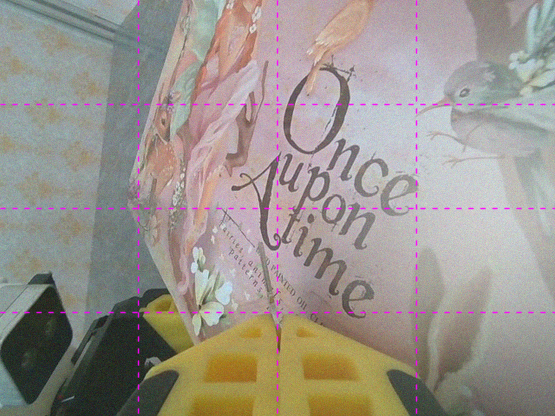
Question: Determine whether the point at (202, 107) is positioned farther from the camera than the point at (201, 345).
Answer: Yep.

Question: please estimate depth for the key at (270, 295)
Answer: 11.5 cm.

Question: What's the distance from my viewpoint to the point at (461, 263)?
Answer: 7.2 cm.

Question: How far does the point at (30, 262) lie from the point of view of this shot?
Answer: 61.9 cm.

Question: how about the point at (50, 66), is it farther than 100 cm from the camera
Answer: Nope.

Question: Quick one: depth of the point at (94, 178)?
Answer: 68.6 cm.

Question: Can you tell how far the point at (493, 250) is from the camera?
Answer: 6.7 cm.

